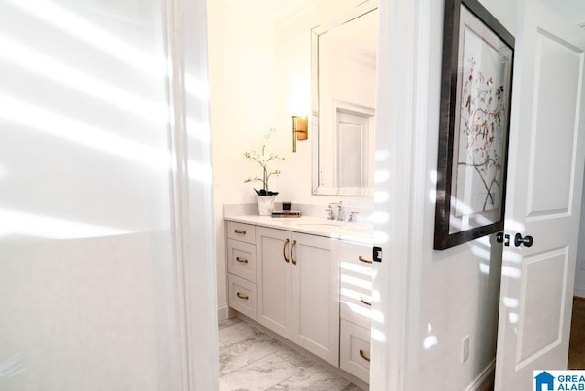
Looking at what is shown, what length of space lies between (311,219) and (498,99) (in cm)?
156

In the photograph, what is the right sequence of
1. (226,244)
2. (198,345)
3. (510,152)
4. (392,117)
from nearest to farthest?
(198,345) < (392,117) < (510,152) < (226,244)

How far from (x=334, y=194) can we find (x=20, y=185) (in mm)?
2160

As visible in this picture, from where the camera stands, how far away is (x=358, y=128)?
2374 millimetres

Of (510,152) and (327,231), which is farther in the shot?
(327,231)

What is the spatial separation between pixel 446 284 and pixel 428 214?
383 mm

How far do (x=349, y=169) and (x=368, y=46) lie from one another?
965 mm

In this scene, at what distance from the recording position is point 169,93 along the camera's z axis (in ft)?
2.01

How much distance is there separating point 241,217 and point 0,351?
7.08 feet

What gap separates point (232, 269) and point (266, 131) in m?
1.37

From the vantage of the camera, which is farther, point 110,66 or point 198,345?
point 198,345

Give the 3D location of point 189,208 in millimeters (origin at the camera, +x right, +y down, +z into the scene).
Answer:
(-225, 28, 643)

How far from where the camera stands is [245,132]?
2.81 meters

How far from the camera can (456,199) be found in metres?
1.29

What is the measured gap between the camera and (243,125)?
2788 mm

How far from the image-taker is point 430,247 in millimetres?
1234

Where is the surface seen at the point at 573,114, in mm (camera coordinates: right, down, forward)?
(1624, -469, 1659)

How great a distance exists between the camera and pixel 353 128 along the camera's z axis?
2.40 m

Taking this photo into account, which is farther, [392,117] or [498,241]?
[498,241]

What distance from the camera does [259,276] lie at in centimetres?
238

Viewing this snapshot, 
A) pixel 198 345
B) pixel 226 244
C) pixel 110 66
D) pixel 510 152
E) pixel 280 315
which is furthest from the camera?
pixel 226 244

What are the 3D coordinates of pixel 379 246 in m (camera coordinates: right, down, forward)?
(0.36, 0.21, 1.21)

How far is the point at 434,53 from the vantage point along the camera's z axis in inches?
45.8
